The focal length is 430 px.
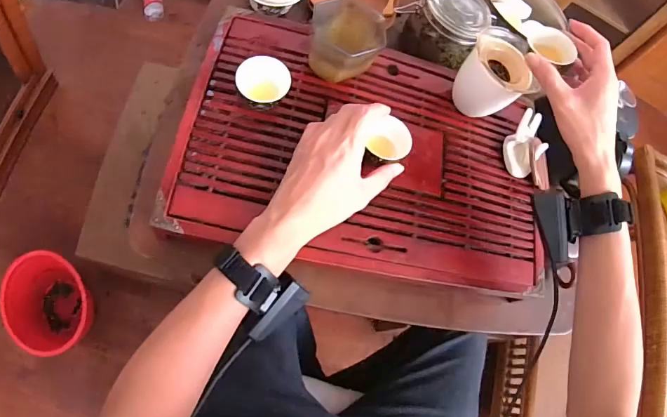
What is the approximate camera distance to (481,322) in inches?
18.77

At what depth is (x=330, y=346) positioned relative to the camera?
1.04 m

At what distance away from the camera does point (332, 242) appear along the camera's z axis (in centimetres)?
41.2

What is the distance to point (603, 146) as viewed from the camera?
328mm

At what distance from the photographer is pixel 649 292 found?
2.082 feet

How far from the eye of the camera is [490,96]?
0.43m

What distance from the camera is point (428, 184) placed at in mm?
461

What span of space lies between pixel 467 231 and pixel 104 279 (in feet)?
2.82

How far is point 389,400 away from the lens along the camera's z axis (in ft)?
1.83

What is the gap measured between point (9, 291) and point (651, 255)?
1284mm

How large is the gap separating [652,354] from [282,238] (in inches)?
26.97

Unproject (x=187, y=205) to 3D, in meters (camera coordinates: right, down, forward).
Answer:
(-0.137, -0.002, 0.391)

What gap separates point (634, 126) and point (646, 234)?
0.33m

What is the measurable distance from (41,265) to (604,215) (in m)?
0.95

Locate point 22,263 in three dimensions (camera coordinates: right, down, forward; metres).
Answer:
(-0.643, 0.120, 0.717)

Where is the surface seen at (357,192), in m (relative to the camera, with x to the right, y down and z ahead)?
(0.021, -0.014, 0.390)

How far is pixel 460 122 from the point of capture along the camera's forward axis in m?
0.51
